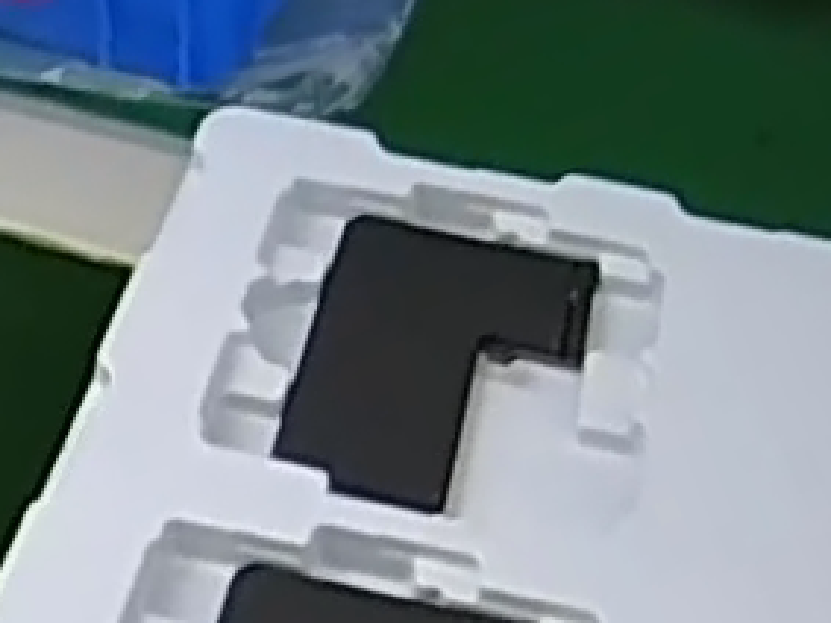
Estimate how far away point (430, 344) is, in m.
0.384
